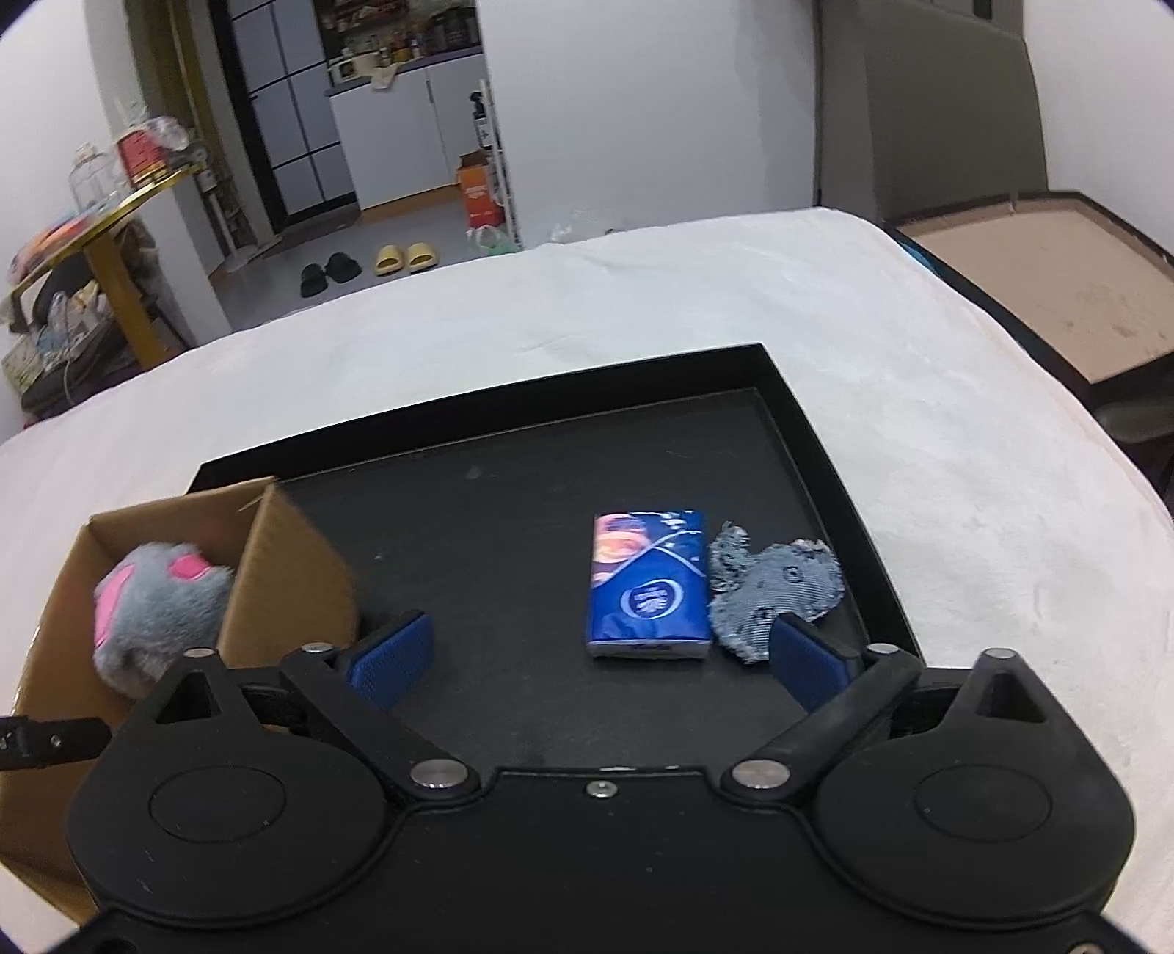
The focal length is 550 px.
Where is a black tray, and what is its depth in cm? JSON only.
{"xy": [458, 508], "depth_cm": 30.5}
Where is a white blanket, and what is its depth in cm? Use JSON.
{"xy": [1012, 528], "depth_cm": 24.3}
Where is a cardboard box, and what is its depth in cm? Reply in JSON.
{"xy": [291, 597], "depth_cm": 18.7}
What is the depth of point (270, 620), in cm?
17.0
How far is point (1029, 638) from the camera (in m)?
0.199
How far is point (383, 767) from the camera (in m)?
0.056
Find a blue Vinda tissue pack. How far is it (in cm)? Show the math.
Location: (646, 558)
Endpoints: (591, 584), (705, 584)
Apparent size = 705 − 591 = 114 px
True size ≈ 4.9 cm
Distance = focal length × true size / apparent size = 550 × 4.9 / 114 = 23.6 cm
